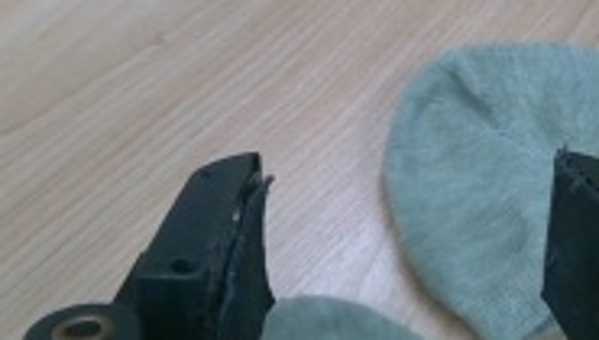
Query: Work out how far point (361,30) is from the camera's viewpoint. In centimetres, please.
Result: It's about 20.5 centimetres away.
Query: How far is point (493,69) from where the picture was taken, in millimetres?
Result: Approximately 195 millimetres.
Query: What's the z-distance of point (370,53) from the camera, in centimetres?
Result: Point (370,53) sits about 20.1 centimetres away.
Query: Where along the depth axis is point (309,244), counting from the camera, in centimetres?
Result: Close to 17.5 centimetres.
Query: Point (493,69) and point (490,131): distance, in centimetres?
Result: Looks like 2.0 centimetres.
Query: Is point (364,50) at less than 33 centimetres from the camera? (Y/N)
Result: Y
